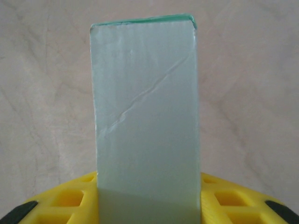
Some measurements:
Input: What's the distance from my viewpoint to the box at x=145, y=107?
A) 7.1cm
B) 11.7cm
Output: A)
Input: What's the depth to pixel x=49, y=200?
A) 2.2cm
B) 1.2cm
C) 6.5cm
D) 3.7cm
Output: C)
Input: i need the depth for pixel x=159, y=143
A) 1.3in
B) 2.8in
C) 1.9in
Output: B)
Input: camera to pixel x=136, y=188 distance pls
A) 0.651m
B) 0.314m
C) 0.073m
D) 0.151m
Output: C)
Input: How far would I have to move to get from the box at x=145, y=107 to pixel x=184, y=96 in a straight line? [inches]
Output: 0.6in.
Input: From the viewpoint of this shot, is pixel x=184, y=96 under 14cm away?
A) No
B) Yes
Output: B)
